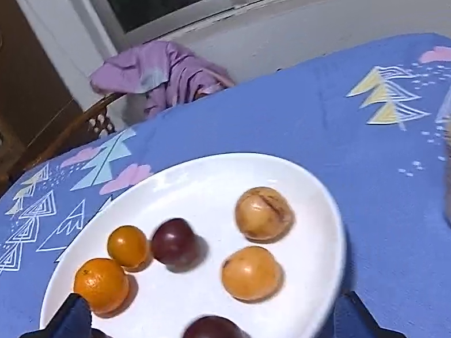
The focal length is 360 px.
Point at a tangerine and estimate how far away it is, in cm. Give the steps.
Location: (101, 281)
Opposite edges: (83, 263), (121, 305)
Apparent span = √((121 − 83)² + (305 − 263)²) = 57 px
Physical span ≈ 4.6 cm
Distance = focal length × physical span / apparent span = 360 × 4.6 / 57 = 29.1 cm
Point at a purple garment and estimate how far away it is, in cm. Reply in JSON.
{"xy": [165, 70], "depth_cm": 100.5}
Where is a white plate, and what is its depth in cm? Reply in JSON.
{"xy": [200, 190], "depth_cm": 34.6}
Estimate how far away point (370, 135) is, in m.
0.33
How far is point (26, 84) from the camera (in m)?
1.18
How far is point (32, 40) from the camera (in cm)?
121.7
